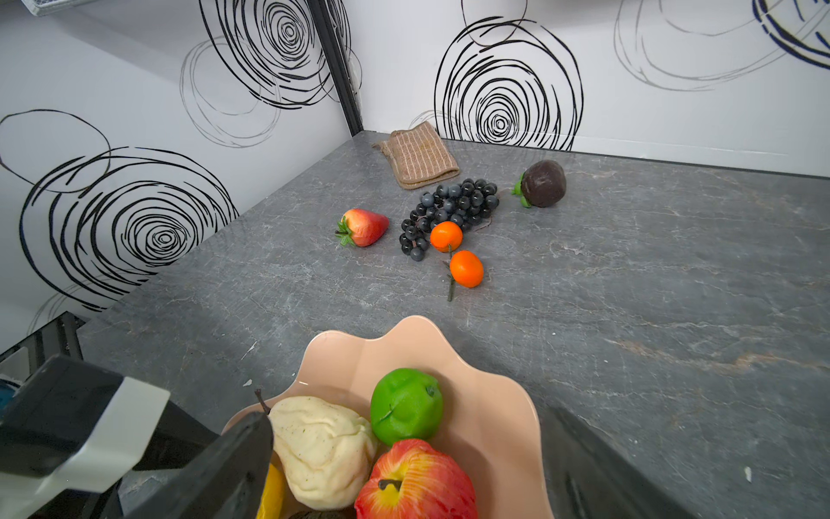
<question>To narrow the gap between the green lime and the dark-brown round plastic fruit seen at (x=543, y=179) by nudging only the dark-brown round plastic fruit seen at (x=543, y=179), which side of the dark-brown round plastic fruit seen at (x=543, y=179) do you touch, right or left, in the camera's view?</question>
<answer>right</answer>
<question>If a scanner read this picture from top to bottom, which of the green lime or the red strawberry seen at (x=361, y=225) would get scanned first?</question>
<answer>the red strawberry</answer>
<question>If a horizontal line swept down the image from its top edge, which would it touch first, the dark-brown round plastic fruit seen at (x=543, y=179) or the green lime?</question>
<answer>the dark-brown round plastic fruit</answer>
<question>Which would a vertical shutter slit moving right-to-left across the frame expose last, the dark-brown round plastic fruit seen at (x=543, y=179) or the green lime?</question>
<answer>the green lime</answer>
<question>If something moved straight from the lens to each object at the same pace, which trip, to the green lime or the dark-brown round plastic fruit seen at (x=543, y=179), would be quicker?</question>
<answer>the green lime</answer>
